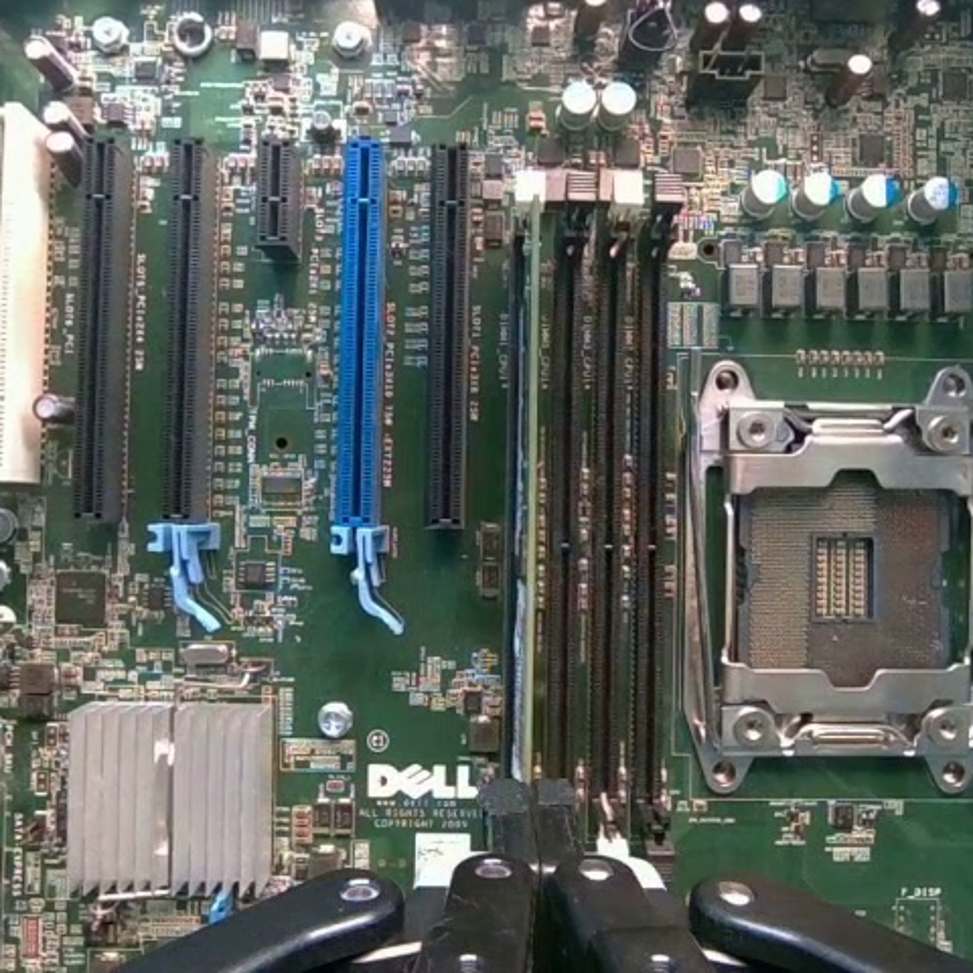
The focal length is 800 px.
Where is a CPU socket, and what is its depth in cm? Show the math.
Location: (842, 532)
Endpoints: (852, 404), (852, 755)
Span in the image = 755 - 404 = 351 px
True span ≈ 8.3 cm
Depth = focal length * true span / span in the image = 800 * 8.3 / 351 = 18.9 cm
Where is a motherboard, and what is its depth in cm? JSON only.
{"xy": [414, 404], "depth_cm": 19.3}
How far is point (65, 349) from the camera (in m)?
0.192
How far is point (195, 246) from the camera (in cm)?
18.6
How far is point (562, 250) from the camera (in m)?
0.190
